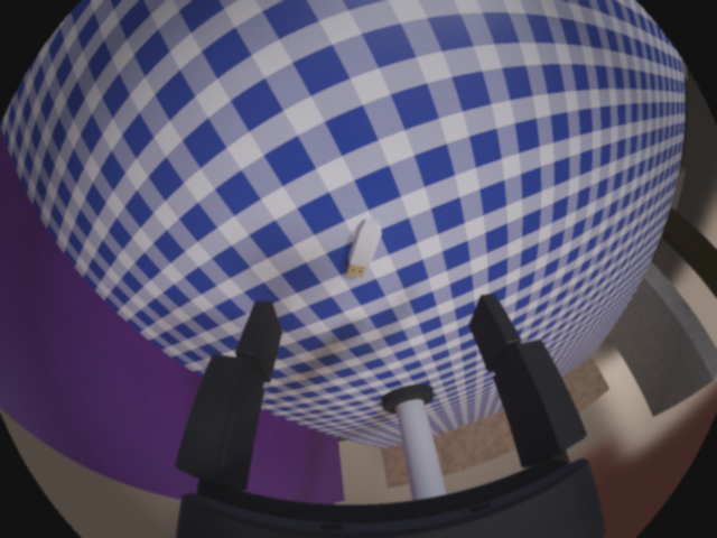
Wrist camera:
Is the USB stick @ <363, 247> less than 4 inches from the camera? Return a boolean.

false

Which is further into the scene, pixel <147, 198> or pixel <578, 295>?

pixel <578, 295>

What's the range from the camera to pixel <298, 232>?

~6.2 inches

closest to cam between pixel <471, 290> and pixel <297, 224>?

pixel <297, 224>

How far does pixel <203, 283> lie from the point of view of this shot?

~6.8 inches

